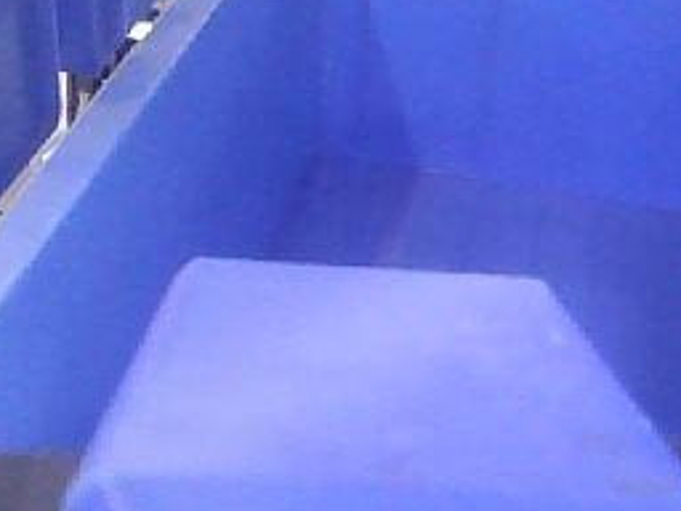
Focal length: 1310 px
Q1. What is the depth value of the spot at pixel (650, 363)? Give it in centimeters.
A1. That's 59.0 cm.

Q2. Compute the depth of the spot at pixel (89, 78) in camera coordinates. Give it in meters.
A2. It's roughly 0.705 m from the lens.

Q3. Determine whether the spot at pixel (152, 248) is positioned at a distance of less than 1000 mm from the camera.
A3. yes

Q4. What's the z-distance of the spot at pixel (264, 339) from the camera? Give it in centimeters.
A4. The depth is 9.8 cm.

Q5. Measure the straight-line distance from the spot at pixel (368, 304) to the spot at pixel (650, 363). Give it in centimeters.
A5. It's about 50.8 cm.

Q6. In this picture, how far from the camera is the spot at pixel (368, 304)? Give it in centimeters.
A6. Its depth is about 10.4 cm.

